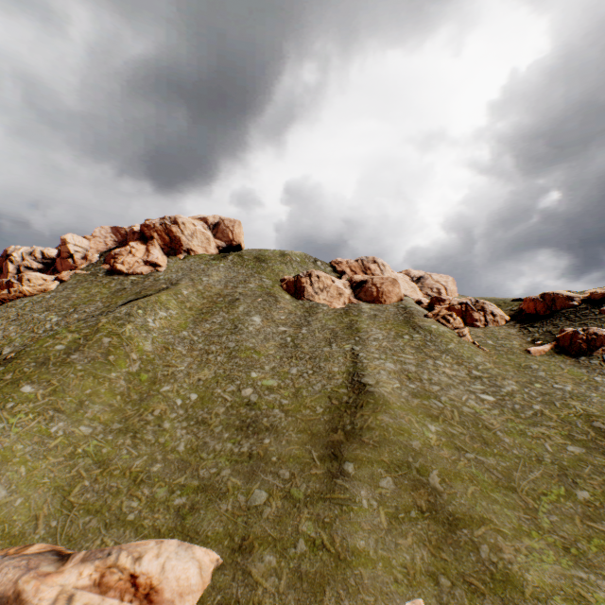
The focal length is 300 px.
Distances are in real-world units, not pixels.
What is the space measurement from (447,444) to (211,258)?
6687 centimetres

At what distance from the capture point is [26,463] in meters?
21.6

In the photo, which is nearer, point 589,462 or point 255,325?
point 589,462

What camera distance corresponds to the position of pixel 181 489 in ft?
71.8

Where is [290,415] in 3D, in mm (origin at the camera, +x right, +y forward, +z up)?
(-1122, 28719, -10725)

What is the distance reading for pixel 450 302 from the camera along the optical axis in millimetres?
54906

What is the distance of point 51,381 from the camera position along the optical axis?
29453 millimetres

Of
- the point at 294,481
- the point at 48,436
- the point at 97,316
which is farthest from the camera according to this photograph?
the point at 97,316

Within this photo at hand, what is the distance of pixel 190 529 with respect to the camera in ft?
61.7

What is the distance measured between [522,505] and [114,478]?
28.0 meters

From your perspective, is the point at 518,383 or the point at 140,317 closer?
the point at 518,383

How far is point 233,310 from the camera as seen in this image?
171ft

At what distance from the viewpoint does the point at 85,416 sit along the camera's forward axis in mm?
27328

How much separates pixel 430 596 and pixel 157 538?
15.5m

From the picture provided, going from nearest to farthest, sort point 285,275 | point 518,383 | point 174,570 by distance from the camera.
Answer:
point 174,570 → point 518,383 → point 285,275

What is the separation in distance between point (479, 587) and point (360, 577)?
5731 mm

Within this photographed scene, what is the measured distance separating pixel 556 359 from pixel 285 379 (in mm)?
33981

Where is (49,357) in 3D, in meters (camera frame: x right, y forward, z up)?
(-27.35, 32.72, -5.98)

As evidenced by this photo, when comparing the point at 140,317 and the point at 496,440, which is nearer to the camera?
the point at 496,440

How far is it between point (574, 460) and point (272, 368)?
28095 millimetres

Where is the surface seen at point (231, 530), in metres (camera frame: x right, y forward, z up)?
(-4.36, 18.50, -13.96)

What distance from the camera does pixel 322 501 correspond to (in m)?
19.5

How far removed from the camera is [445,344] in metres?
41.2
